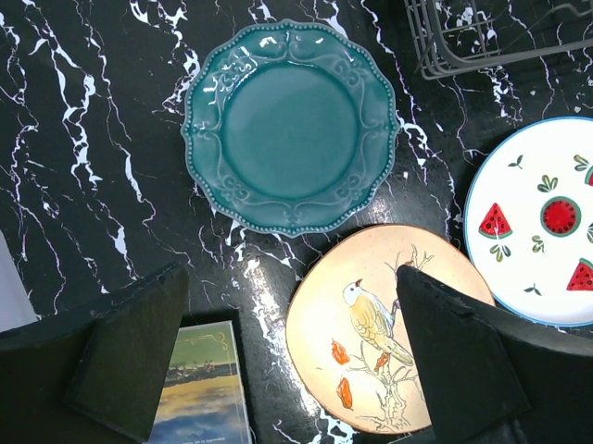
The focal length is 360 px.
> Determine the physical width of the teal plate. No need to be exact.
8 inches
> depth from camera for the teal plate
No need to be exact.
14 inches
